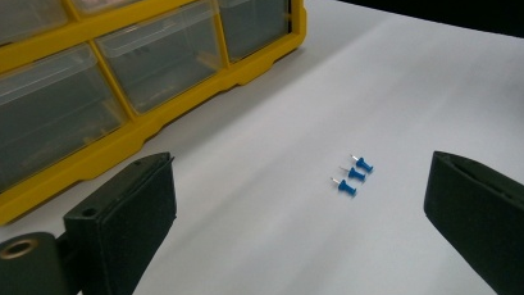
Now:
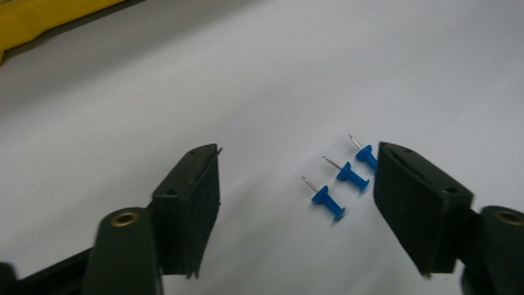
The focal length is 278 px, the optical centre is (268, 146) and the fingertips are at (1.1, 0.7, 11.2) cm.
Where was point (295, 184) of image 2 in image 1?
[327, 182]
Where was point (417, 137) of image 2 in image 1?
[387, 150]
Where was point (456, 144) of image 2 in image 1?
[409, 151]
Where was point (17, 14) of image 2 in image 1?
[155, 119]
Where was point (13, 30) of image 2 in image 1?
[153, 126]
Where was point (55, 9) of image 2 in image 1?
[172, 112]
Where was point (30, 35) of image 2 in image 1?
[158, 128]
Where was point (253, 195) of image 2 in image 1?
[306, 191]
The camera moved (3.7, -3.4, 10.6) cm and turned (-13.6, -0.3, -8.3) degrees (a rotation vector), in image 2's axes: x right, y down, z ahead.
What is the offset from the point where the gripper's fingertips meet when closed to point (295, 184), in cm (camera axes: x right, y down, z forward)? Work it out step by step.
Match in image 1: (327, 182)
Lens distortion: small
Without the rotation = (327, 182) rotated by (13.6, 0.3, 8.3) degrees = (327, 124)
Shift in y = 124 - 184 = -60 px
Pixels from centre = 124 - 146 = -22 px
Depth = (focal length × move down - pixels from centre × move ahead) / shift = (278 × (-3.4) - (-22) × 10.6) / (-60) = (-945.2 - (-233.2)) / (-60) = -712 / (-60) = 11.9 cm
Right of the camera = (x - centre x) × depth / focal length = (295 - 268) × 11.9 / 278 = 1.2 cm
Down from the camera = (y - centre y) × depth / focal length = (184 - 146) × 11.9 / 278 = 1.6 cm
From the fingertips = (right, down, depth) - fingertips = (1.2, 1.6, 11.9) - (1.1, 0.7, 11.2) = (0.1, 0.9, 0.7) cm
Between the fingers? maybe
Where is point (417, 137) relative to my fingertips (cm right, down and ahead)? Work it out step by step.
Match in image 1: (387, 150)
Lens distortion: small
Without the rotation = (387, 150) rotated by (13.6, 0.3, 8.3) degrees = (394, 101)
Shift in y = 101 - 137 = -36 px
Pixels from centre = 101 - 146 = -45 px
Depth = (focal length × move down - pixels from centre × move ahead) / shift = (278 × (-3.4) - (-45) × 10.6) / (-36) = (-945.2 - (-477)) / (-36) = -468.2 / (-36) = 13.0 cm
Right of the camera = (x - centre x) × depth / focal length = (417 - 268) × 13.0 / 278 = 7.0 cm
Down from the camera = (y - centre y) × depth / focal length = (137 - 146) × 13.0 / 278 = -0.4 cm
From the fingertips = (right, down, depth) - fingertips = (7.0, -0.4, 13.0) - (1.1, 0.7, 11.2) = (5.9, -1.1, 1.8) cm
Between the fingers? no
